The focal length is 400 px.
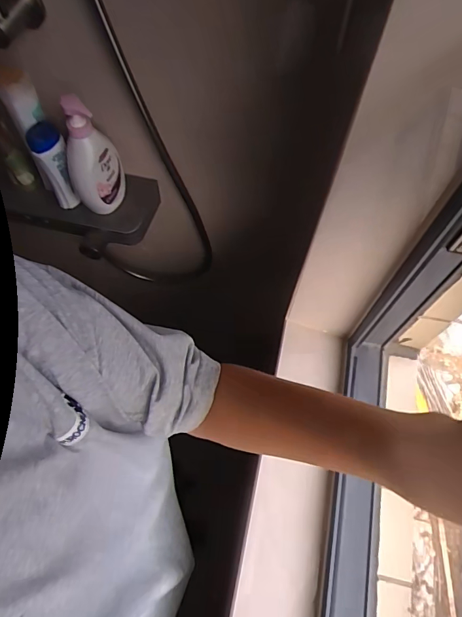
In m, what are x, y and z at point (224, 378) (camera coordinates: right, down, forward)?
(-0.006, 0.063, 0.362)

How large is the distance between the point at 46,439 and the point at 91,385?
49 millimetres

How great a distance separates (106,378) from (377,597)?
409 millimetres

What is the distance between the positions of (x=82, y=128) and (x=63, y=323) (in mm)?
437

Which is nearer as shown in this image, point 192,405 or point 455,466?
point 455,466

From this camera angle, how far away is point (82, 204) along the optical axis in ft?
2.458

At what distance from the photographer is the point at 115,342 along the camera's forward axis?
332mm

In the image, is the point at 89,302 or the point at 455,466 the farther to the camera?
the point at 89,302

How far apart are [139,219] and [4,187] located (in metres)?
0.254

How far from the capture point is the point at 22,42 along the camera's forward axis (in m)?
0.617

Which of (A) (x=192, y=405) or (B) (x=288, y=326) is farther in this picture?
(B) (x=288, y=326)

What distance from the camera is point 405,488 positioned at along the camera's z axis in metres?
0.212

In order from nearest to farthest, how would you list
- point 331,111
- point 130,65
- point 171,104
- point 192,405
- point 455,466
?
point 455,466, point 192,405, point 331,111, point 130,65, point 171,104

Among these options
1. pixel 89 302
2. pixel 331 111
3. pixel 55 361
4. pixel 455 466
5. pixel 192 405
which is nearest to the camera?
pixel 455 466

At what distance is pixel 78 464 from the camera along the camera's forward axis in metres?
0.333

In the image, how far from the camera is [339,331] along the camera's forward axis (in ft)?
1.946

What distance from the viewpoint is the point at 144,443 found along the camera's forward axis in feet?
1.536

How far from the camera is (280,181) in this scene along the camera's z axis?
612mm

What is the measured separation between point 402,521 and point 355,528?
0.060 meters

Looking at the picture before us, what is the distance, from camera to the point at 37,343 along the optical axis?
0.942 feet

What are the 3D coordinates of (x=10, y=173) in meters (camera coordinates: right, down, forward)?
(-0.396, -0.241, 0.721)

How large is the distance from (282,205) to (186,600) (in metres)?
0.607

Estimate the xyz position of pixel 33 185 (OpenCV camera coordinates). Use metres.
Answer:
(-0.383, -0.238, 0.780)
